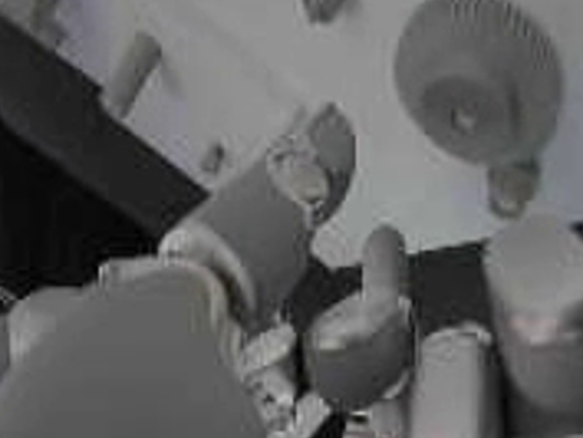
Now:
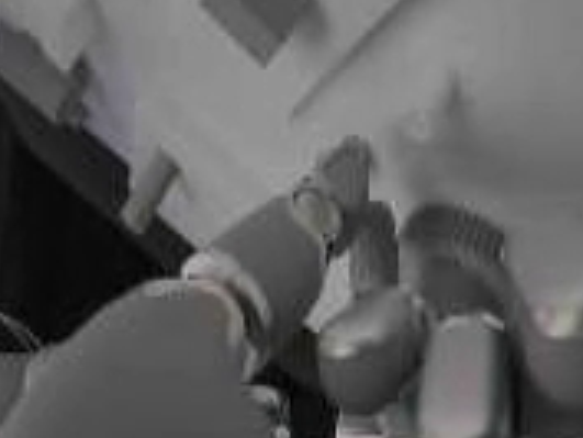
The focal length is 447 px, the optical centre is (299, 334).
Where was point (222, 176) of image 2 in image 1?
[201, 45]
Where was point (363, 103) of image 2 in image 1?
out of view
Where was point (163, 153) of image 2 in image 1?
[140, 33]
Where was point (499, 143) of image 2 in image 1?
out of view
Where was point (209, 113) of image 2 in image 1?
out of view
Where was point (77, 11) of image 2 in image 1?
out of view
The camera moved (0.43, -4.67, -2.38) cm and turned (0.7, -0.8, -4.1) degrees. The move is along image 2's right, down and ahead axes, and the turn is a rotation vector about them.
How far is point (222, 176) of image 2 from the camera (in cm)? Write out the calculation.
Same point in image 1: (201, 45)
Lens distortion: too large to triangulate
Estimated depth ≈ 21.2 cm
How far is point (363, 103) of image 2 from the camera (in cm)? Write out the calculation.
Same point in image 1: out of view, so can't triangulate
Estimated depth ≈ 13.3 cm
